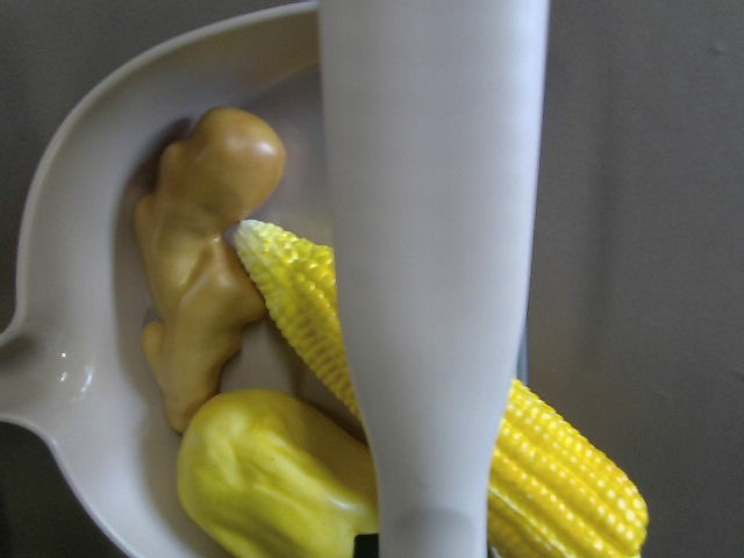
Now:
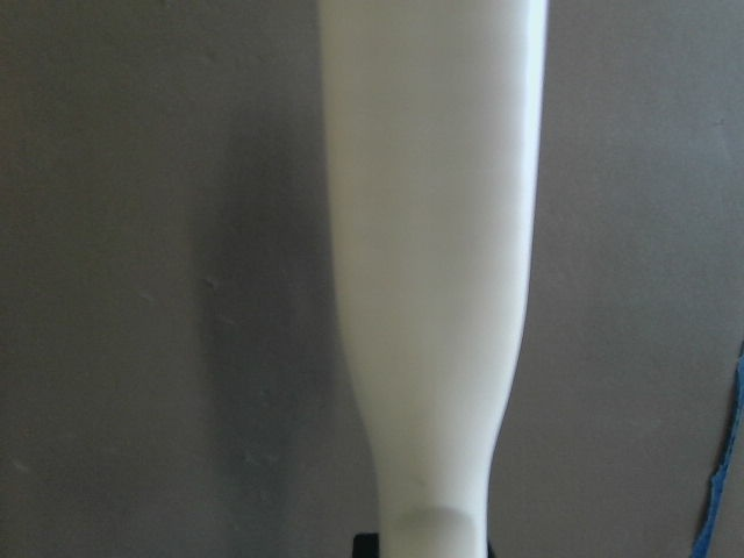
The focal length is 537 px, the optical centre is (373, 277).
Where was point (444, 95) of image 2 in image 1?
moved
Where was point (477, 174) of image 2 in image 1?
moved
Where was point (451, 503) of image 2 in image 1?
moved
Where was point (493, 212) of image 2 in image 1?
moved
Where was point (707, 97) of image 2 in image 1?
out of view
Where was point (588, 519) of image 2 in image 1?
out of view
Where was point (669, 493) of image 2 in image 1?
out of view
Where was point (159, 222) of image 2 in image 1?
[690, 307]
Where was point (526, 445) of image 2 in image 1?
out of view
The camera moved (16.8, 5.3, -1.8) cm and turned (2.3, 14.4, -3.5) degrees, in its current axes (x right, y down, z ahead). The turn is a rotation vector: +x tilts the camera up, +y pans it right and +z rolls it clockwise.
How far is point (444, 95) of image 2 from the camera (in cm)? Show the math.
Match in image 1: it moved, so can't triangulate
Depth ~ 10.2 cm
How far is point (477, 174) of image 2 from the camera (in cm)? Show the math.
Match in image 1: it moved, so can't triangulate
Depth ~ 10.5 cm
